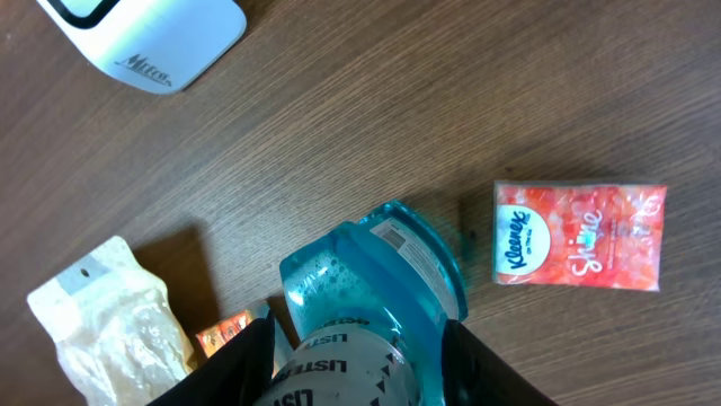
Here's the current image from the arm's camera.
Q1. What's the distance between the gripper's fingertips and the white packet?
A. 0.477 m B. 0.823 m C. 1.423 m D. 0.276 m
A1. D.

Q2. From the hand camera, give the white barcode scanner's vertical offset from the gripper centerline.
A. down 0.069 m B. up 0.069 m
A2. B.

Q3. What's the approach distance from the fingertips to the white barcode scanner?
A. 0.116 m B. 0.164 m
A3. B.

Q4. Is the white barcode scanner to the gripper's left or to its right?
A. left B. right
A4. A.

